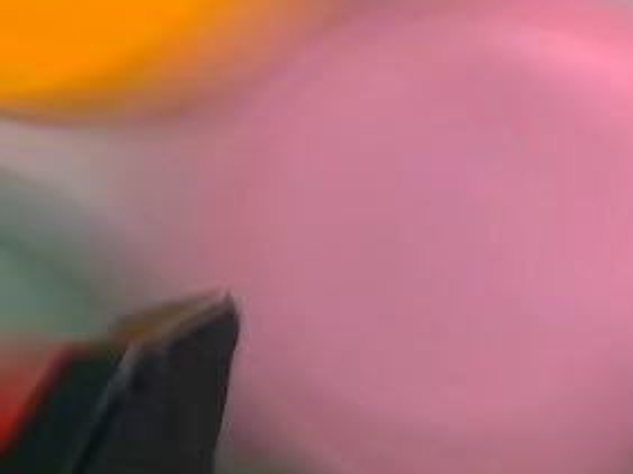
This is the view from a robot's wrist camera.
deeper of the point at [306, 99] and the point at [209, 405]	the point at [306, 99]
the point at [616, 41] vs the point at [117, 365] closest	the point at [117, 365]
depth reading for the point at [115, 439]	7.1 cm
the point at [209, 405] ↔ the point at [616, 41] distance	25.5 cm
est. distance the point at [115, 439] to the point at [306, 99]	24.6 cm
